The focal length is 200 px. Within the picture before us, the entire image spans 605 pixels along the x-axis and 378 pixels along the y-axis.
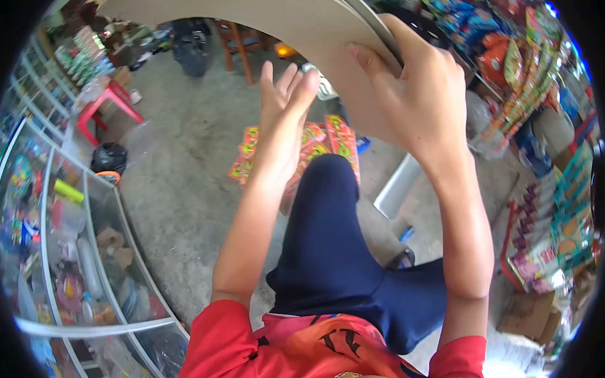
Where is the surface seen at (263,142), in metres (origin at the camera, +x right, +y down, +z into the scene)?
(-0.042, -0.049, 0.210)

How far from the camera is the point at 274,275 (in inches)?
17.53

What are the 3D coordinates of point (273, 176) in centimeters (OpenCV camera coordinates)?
(-3.2, -1.4, 22.6)

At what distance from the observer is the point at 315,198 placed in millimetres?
420

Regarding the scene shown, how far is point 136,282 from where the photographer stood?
595mm

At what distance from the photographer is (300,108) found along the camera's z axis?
177mm

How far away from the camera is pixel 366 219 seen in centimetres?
84.5

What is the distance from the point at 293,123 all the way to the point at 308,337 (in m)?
0.372

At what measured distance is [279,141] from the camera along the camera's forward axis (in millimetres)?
201

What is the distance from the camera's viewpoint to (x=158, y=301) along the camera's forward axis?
2.004ft

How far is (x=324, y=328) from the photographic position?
1.090 feet

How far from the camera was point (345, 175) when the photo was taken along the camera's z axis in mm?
424

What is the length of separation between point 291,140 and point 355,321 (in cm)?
39.1

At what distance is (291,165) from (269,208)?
64 millimetres

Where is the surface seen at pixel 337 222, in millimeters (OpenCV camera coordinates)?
(72, 69, 409)
